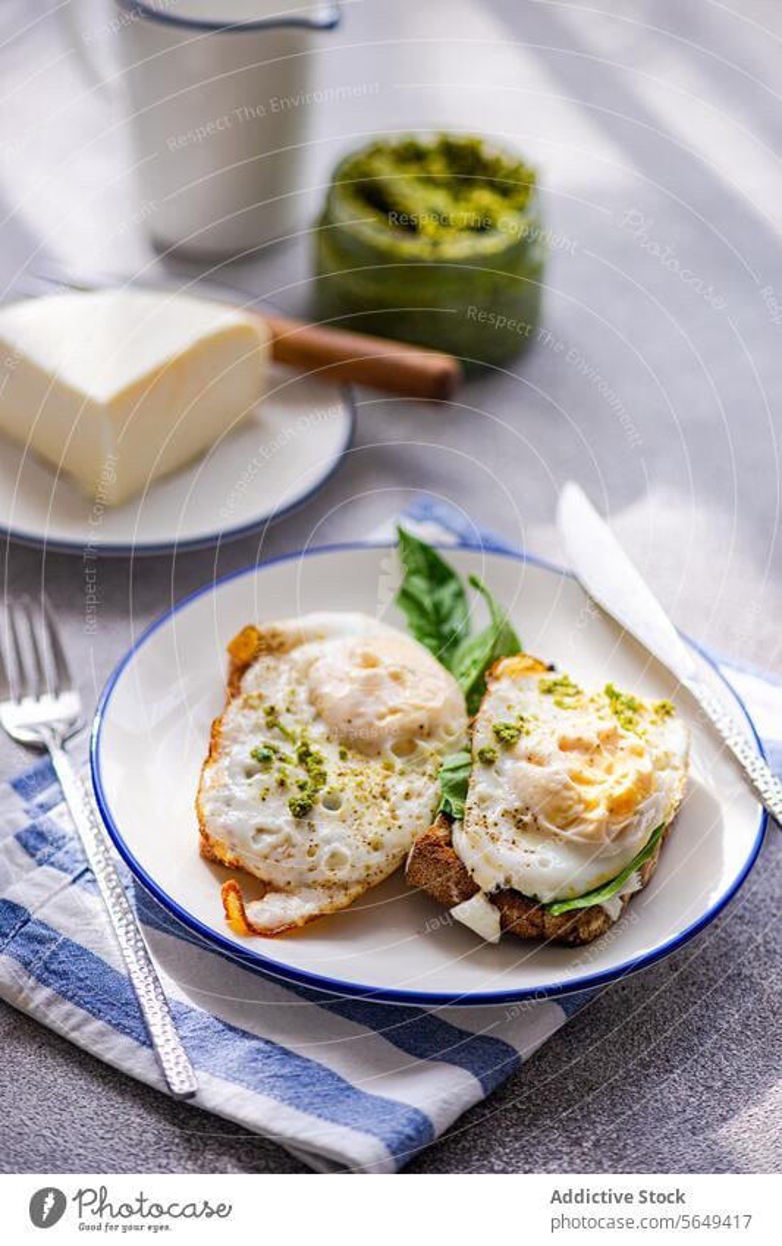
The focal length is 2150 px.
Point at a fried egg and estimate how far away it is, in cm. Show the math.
Position in the image: (323, 763)
Opposite edges: (256, 931), (379, 623)
Size in the image = sqrt((379 - 256)^2 + (931 - 623)^2) = 332 px
Physical size ≈ 10.1 cm
Depth = focal length * physical size / size in the image = 2150 * 10.1 / 332 = 65.4 cm
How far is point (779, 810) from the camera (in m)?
0.657
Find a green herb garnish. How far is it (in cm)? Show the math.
Position in the image: (432, 598)
Opposite edges: (402, 529), (449, 668)
Size in the image = sqrt((449 - 402)^2 + (668 - 529)^2) = 147 px
Physical size ≈ 5.0 cm
Depth = focal length * physical size / size in the image = 2150 * 5.0 / 147 = 73.1 cm
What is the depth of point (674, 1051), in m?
0.624
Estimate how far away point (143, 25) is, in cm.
91.6
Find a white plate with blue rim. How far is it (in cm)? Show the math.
Position in the image: (396, 915)
Opposite edges: (97, 727), (748, 868)
Size in the image = sqrt((748 - 97)^2 + (868 - 727)^2) = 666 px
Physical size ≈ 20.4 cm
Depth = focal length * physical size / size in the image = 2150 * 20.4 / 666 = 65.9 cm
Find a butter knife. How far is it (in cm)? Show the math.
Position in the image: (652, 628)
Opposite edges: (561, 493), (781, 822)
Size in the image = sqrt((781 - 561)^2 + (822 - 493)^2) = 396 px
Physical size ≈ 13.2 cm
Depth = focal length * physical size / size in the image = 2150 * 13.2 / 396 = 71.7 cm
